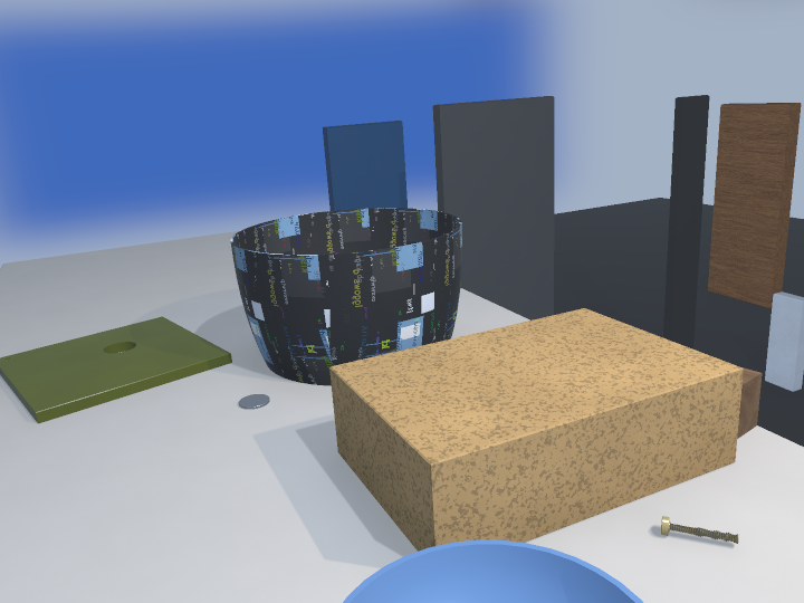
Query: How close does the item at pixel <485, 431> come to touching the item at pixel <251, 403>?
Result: Approximately 10.4 cm
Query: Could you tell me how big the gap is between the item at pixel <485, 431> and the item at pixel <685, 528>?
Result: Approximately 2.6 cm
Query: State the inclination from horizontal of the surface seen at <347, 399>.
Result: Approximately 90°
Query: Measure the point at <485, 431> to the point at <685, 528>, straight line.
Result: Approximately 11.6 cm
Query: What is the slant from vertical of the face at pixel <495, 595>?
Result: Approximately 39°
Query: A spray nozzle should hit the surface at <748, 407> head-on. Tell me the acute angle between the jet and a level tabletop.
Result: Approximately 0°
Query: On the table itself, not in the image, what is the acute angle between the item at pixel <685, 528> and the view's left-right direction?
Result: Approximately 24°
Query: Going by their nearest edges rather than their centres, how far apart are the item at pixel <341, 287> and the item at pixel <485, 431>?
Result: Approximately 7.8 cm
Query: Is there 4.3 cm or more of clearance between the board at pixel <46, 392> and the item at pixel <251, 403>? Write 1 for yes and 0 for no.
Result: 1
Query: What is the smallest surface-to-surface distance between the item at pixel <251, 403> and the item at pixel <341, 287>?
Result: Approximately 3.2 cm
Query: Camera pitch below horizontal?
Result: Approximately 17°
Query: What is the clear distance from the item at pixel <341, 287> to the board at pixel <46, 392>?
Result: Approximately 2.6 cm
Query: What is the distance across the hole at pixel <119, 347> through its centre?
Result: Approximately 3.1 cm
